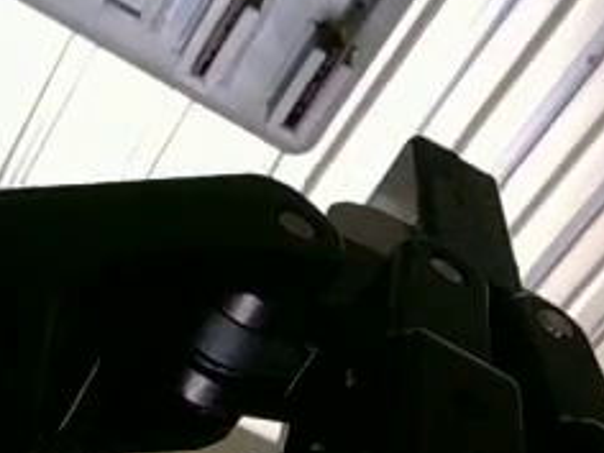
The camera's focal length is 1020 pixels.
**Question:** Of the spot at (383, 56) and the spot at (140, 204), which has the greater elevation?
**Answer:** The spot at (140, 204).

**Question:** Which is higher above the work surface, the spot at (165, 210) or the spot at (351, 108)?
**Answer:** The spot at (165, 210).

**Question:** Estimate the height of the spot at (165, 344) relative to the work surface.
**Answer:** Approx. 26.6cm.

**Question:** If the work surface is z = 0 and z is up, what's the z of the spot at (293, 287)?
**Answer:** Approx. 26.0cm.

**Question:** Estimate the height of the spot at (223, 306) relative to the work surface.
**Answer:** Approx. 26.3cm.

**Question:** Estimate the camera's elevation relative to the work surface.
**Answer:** Approx. 35.3cm.

